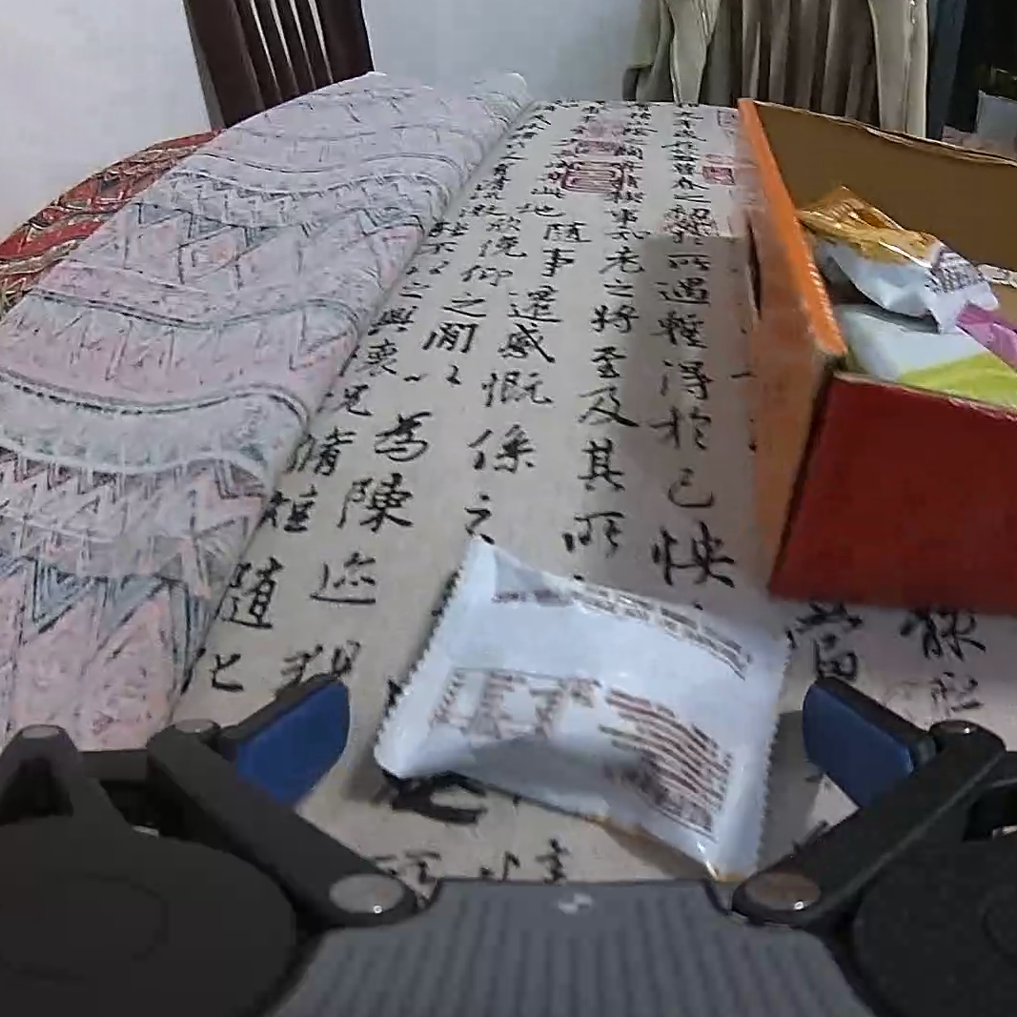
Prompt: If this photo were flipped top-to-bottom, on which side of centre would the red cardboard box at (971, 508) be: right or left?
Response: right

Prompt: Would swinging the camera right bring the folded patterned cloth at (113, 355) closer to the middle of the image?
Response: no

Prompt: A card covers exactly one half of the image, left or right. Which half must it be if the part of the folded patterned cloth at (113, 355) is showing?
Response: right

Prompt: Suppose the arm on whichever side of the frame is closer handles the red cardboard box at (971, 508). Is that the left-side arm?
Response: no

